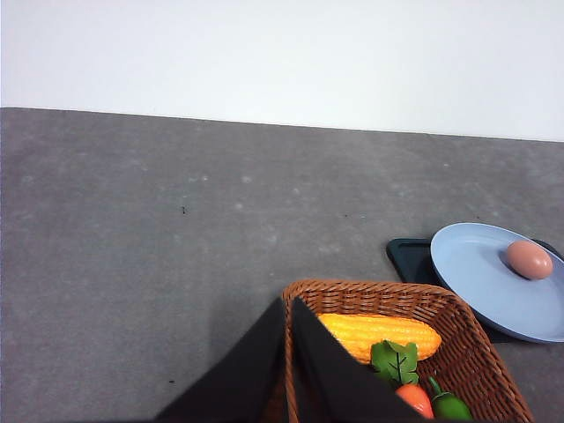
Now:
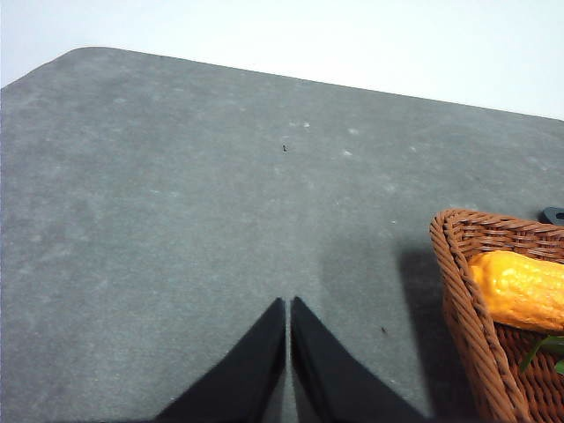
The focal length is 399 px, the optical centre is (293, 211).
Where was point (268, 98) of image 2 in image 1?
[169, 150]
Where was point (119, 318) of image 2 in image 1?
[51, 410]
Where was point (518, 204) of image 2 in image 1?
[374, 237]
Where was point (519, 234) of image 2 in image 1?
[346, 293]
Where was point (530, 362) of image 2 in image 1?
hidden
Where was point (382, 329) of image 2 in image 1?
hidden
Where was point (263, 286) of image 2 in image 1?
[162, 360]
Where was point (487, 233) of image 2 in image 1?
[325, 296]
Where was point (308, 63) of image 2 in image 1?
[206, 106]
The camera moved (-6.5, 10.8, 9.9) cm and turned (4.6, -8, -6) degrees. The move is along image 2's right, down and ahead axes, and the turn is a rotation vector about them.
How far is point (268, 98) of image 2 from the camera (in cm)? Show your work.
Match in image 1: (169, 150)
Lens distortion: small
Without the rotation = (169, 150) rotated by (-4.6, 8, 6) degrees = (234, 175)
Parallax in y = 175 − 98 = 77 px
Pixels from centre = 175 − 211 = -36 px
Depth = (focal length × move down − pixels from centre × move ahead) / parallax = (399 × 10.8 − (-36) × 9.9) / 77 = (4309.2 − (-356.4)) / 77 = 4665.6 / 77 = 60.6 cm
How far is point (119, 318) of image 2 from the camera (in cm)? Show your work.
Match in image 1: (51, 410)
Lens distortion: small
Without the rotation = (51, 410) rotated by (-4.6, 8, 6) degrees = (94, 412)
Parallax in y = 412 − 318 = 94 px
Pixels from centre = 412 − 211 = 201 px
Depth = (focal length × move down − pixels from centre × move ahead) / parallax = (399 × 10.8 − 201 × 9.9) / 94 = (4309.2 − 1989.9) / 94 = 2319.3 / 94 = 24.7 cm
